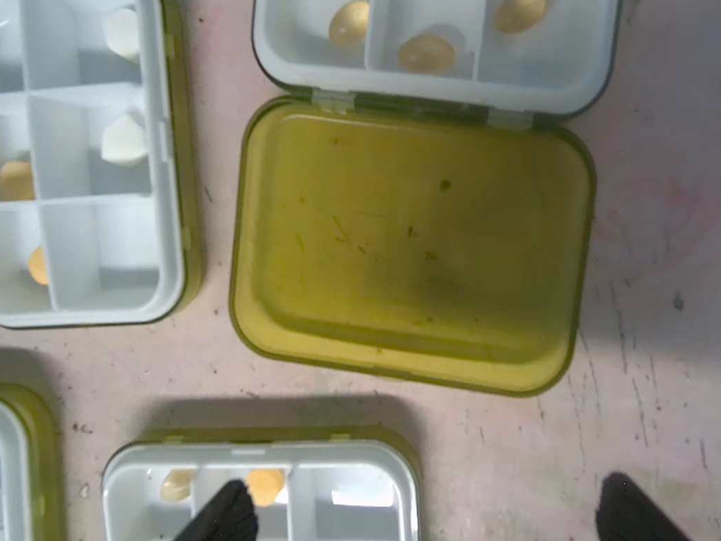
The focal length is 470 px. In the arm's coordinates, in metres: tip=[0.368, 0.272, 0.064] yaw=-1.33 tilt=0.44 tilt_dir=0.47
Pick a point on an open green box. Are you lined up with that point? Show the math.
Open green box: at (420, 104)
Spot straight below the gripper: (431, 396)
Offset right in the image ~ -0.003 m
Offset up in the image ~ 0.082 m
Image right, in the arm's axes = (cos(yaw), sin(yaw)) = (cos(-1.33), sin(-1.33)) = (0.238, -0.971)
Image up, in the arm's axes = (-sin(yaw), cos(yaw)) = (0.971, 0.238)
Move = offset right * image right + offset up * image up = -0.003 * (0.238, -0.971) + 0.082 * (0.971, 0.238) = (0.079, 0.022) m
Target = tip + move = (0.368, 0.272) + (0.079, 0.022) = (0.447, 0.294) m
Distance to move = sqrt(0.079**2 + 0.022**2) = 0.082 m
Lined up (within 0.02 m)? 0.082 >= 0.02, so no
